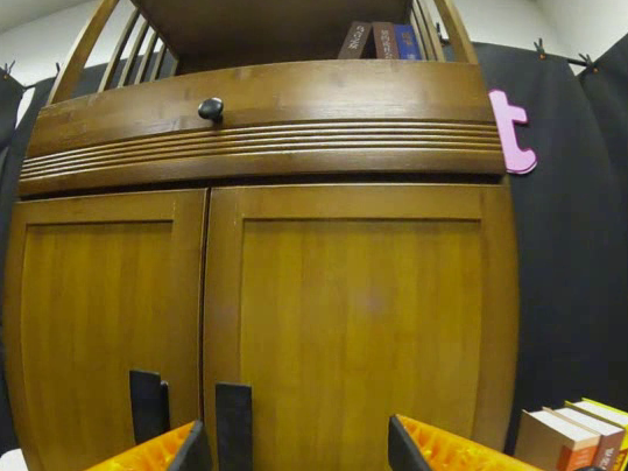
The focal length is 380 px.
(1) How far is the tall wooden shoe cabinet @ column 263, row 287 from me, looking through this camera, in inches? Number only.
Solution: 13.0
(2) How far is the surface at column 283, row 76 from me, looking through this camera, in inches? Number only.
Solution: 14.9
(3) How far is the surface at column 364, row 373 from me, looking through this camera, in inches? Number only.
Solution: 12.0
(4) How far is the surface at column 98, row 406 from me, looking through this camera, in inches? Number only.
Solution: 12.8
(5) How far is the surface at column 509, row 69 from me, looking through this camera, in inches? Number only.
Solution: 38.8
